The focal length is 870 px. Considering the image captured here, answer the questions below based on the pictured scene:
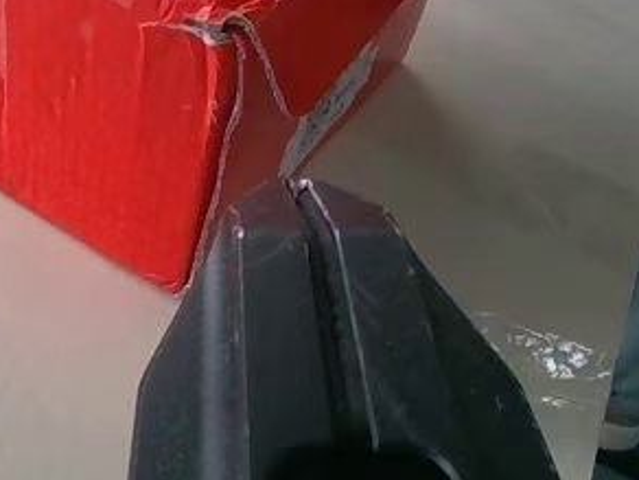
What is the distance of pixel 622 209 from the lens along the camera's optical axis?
276 mm

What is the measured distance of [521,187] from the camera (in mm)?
274

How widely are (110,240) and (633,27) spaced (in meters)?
0.236

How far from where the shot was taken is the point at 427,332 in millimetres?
68

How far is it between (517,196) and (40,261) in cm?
14.4

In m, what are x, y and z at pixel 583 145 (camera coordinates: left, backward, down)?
(-0.086, -0.294, -0.032)

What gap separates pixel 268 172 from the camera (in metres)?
0.204

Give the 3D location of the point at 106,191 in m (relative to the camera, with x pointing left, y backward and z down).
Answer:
(0.050, -0.198, -0.011)

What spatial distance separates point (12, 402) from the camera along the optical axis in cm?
18.7

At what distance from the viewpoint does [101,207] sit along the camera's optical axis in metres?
0.203

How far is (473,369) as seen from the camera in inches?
2.65

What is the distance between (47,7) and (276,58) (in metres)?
0.049

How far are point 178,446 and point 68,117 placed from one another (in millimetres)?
141

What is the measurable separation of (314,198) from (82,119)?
119 millimetres

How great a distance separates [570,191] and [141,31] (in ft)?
0.530

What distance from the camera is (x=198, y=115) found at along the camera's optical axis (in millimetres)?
170

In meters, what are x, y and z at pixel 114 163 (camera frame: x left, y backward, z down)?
(0.046, -0.191, -0.017)

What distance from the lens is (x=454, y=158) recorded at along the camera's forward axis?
0.275 m
